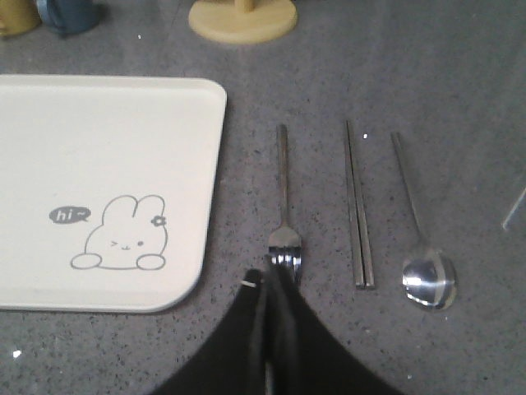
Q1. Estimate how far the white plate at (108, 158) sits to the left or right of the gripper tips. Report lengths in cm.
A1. Just about 14.2 cm to the left.

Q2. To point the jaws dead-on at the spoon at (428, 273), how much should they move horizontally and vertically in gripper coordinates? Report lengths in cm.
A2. It's 11.5 cm to the right and 8.8 cm down.

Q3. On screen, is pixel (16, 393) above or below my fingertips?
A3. In the image, pixel (16, 393) is below the fingertips.

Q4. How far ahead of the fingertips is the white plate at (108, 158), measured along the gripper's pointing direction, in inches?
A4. Roughly 10.0 in.

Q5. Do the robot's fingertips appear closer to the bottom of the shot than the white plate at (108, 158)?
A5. Yes.

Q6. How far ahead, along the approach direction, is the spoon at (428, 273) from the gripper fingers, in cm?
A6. The spoon at (428, 273): 15.3 cm.

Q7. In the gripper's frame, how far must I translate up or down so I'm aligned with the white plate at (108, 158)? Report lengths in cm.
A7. Move the gripper 3.3 cm down.

